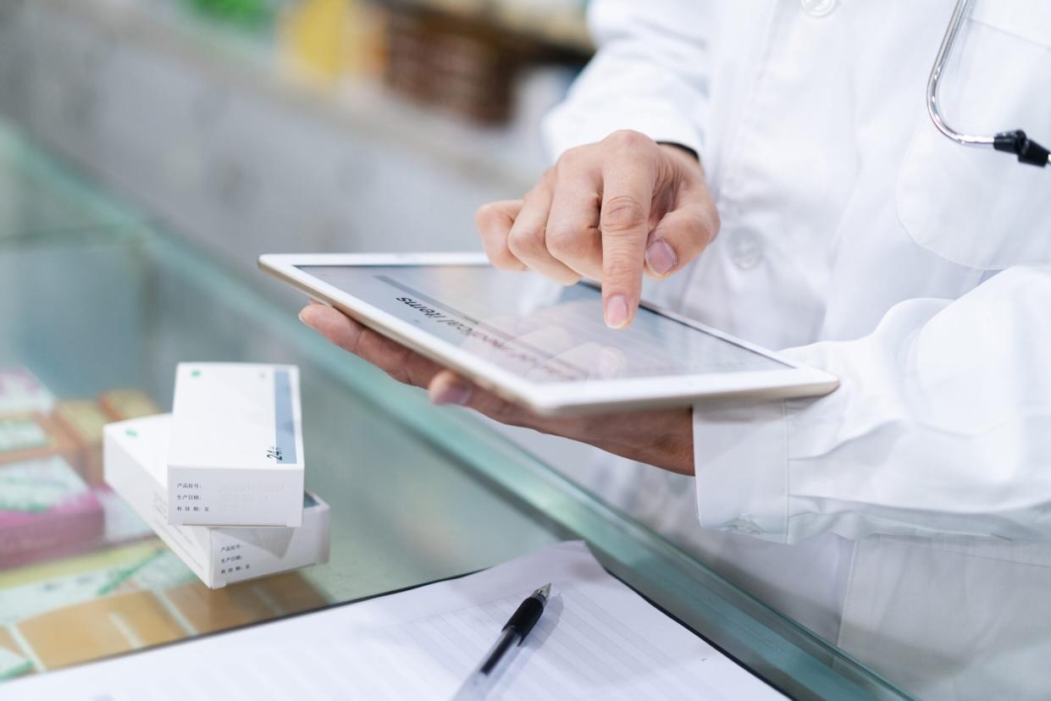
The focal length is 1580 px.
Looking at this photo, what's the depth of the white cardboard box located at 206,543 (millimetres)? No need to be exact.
700 millimetres
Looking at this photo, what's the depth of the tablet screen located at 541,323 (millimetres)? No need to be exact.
725 millimetres
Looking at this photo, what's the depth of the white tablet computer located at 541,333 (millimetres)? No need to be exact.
699 millimetres
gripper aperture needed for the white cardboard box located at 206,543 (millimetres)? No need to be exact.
65 millimetres
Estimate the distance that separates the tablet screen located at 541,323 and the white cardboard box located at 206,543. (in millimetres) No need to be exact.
180 millimetres
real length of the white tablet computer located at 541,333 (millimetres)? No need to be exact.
254 millimetres
